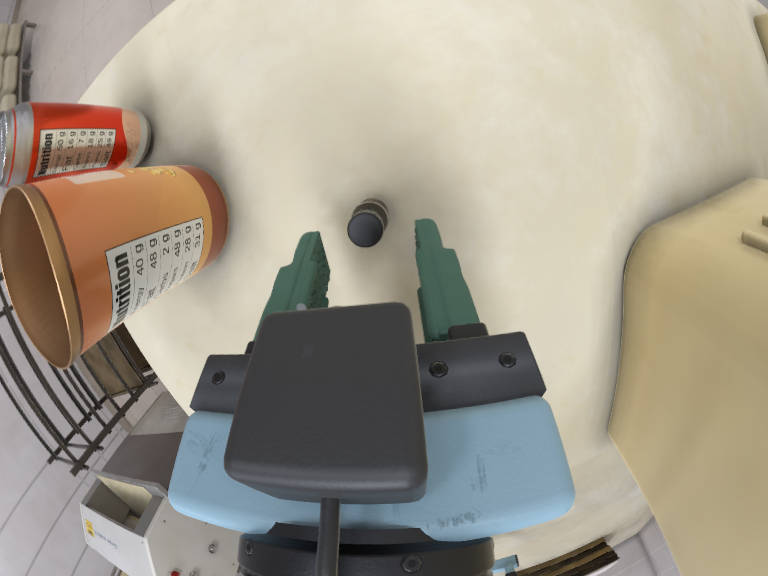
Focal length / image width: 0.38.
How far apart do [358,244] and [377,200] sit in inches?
2.18

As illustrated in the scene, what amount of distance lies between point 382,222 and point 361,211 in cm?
1.2

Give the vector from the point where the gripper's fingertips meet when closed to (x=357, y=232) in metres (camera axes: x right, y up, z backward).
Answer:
(-0.005, 0.005, 0.017)

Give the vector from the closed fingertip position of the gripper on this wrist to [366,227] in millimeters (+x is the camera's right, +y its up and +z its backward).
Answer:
(-1, 7, 18)

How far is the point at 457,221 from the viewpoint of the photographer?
0.207 meters

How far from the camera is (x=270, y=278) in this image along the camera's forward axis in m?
0.226

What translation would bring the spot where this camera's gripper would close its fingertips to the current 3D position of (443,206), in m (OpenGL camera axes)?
(0.051, 0.037, -0.047)

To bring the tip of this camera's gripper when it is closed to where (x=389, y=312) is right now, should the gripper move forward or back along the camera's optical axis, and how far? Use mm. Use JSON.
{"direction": "back", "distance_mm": 102}

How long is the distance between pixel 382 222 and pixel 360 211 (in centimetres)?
1.3

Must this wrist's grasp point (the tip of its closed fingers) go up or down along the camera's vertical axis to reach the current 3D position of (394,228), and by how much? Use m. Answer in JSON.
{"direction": "up", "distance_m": 0.021}

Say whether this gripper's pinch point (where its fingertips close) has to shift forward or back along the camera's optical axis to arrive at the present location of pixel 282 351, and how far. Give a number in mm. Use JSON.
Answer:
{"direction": "back", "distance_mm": 107}

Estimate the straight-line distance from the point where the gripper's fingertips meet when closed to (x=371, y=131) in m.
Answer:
0.091

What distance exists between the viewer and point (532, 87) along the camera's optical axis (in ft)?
0.542

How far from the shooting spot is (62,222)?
0.210ft

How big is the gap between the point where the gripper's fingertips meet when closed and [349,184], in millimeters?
68

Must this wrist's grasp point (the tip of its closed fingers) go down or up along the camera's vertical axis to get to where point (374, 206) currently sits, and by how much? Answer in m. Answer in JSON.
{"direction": "up", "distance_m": 0.024}

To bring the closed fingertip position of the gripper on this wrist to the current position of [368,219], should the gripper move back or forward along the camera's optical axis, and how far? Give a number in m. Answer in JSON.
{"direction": "back", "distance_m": 0.019}

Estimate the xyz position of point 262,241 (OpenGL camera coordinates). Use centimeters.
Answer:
(-9.5, 3.7, -21.4)

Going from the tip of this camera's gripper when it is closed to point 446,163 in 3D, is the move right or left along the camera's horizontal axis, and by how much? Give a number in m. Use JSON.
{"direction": "right", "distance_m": 0.052}

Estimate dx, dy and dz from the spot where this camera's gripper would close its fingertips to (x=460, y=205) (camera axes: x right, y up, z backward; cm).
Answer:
(6.3, 3.8, -4.6)
